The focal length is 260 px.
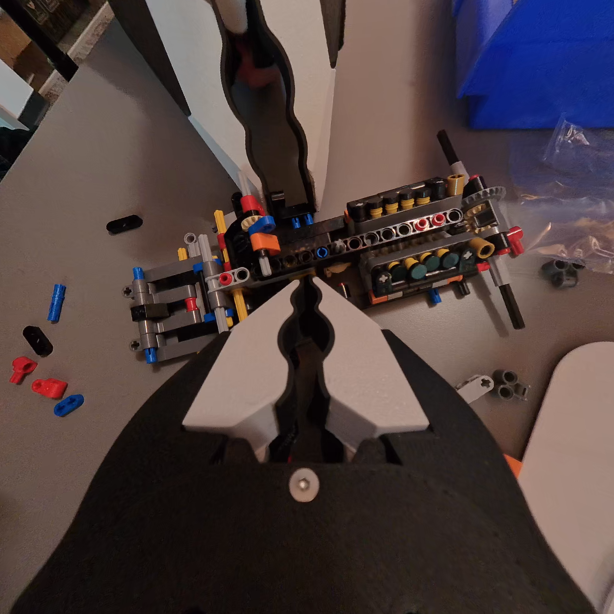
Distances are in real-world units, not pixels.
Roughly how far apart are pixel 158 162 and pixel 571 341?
11.05 inches

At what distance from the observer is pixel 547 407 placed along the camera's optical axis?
127mm

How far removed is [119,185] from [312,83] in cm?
15.4

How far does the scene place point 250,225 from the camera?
0.122 meters

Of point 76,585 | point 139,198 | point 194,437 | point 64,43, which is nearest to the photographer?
point 76,585

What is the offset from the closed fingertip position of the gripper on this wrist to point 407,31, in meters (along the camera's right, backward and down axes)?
(0.073, -0.036, -0.187)

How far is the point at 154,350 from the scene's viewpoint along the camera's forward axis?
5.65 inches

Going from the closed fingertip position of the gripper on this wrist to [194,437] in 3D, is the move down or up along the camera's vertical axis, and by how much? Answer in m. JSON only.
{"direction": "down", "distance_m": 0.046}

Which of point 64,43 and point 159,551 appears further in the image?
point 64,43

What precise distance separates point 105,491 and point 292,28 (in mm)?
170

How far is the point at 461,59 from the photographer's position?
0.140 meters

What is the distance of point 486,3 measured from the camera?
0.123 meters

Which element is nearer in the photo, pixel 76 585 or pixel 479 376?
pixel 76 585

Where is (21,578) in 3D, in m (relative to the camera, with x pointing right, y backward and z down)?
(-0.152, -0.137, 0.144)

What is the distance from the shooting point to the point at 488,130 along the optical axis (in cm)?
16.6

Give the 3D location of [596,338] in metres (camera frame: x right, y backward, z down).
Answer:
(0.151, -0.134, 0.016)

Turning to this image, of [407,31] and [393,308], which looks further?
[407,31]

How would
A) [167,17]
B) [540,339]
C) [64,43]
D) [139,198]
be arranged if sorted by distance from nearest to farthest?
[167,17]
[540,339]
[139,198]
[64,43]

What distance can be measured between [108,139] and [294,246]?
180 millimetres

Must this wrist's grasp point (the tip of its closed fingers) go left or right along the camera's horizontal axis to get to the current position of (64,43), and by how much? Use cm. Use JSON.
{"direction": "left", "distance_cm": 123.1}

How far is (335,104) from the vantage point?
0.597 feet

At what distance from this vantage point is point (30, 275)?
0.580ft

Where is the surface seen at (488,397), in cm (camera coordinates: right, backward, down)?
(9.4, -13.4, 4.7)

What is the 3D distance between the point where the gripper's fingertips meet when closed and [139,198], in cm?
13.8

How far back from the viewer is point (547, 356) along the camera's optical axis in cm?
13.5

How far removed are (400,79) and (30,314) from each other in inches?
11.74

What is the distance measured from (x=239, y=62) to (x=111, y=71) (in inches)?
5.95
